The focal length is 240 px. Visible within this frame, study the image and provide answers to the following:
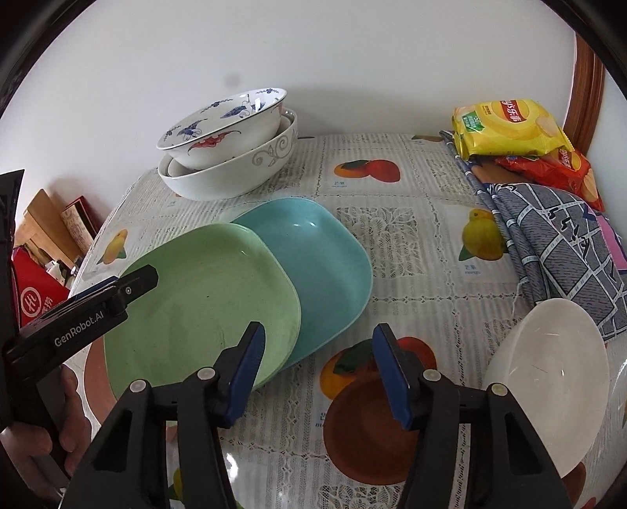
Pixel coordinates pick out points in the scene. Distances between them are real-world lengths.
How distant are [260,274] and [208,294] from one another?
4.7cm

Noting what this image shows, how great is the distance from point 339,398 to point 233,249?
0.14 metres

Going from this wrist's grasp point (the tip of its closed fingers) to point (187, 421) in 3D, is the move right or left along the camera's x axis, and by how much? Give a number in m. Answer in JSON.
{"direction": "left", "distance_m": 0.038}

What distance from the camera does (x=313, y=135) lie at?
1.228 ft

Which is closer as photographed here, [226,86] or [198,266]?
[198,266]

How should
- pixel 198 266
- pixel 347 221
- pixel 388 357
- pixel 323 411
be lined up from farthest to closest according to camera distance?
pixel 347 221 > pixel 198 266 > pixel 323 411 > pixel 388 357

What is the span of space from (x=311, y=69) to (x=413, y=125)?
194 millimetres

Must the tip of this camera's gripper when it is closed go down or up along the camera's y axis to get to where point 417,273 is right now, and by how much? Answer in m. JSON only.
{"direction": "up", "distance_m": 0.031}

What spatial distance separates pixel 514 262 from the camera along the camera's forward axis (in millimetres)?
178

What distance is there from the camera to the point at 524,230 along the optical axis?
0.16 meters

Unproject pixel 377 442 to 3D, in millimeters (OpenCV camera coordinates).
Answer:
(35, 104, 112)

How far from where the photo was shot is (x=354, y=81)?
294 mm

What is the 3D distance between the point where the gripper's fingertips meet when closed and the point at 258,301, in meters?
0.06

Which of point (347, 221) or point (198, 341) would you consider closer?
point (198, 341)

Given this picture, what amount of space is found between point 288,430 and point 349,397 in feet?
0.18

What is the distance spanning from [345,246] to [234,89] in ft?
1.12

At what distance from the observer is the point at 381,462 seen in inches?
4.01

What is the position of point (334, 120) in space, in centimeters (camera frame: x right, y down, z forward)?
(2.6, -24.5, 35.0)

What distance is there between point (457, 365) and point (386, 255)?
0.368 feet

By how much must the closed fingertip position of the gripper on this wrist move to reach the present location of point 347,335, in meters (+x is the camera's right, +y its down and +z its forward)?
(0.020, 0.014, 0.043)

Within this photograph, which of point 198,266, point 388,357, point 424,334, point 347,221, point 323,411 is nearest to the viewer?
point 388,357

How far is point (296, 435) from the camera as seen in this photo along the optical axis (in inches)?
5.34

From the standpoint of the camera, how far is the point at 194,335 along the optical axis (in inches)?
6.39

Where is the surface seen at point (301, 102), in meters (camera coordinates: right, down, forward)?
(-0.028, -0.268, 0.327)

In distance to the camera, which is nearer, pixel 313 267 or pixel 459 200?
pixel 313 267

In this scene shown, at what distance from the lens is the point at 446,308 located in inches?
6.80

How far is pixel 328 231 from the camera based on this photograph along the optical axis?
8.06 inches
